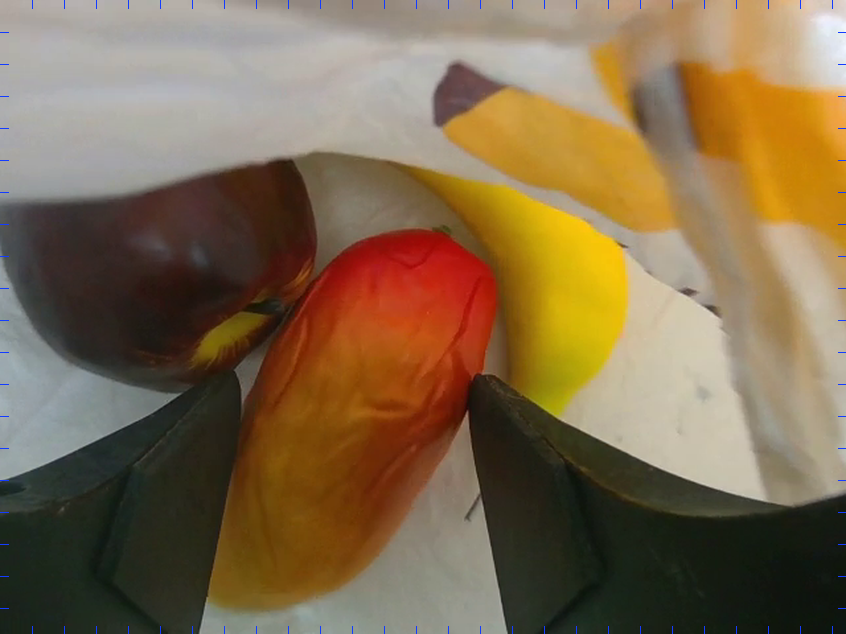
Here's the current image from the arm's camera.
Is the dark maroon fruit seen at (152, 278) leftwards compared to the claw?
Yes
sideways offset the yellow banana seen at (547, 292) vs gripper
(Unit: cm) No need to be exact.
Right 5 centimeters
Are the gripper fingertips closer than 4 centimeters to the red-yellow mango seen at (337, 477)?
Yes
